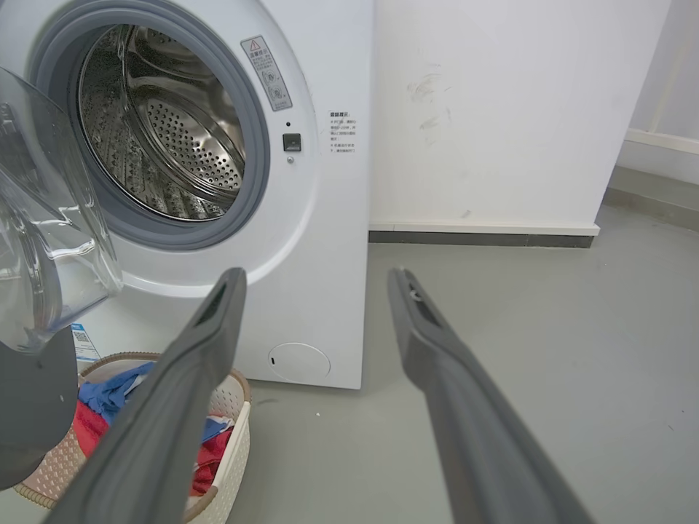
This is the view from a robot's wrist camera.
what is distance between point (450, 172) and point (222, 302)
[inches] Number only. 40.8
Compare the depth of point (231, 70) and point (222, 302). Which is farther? point (231, 70)
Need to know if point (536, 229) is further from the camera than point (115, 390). yes
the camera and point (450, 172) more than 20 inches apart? yes
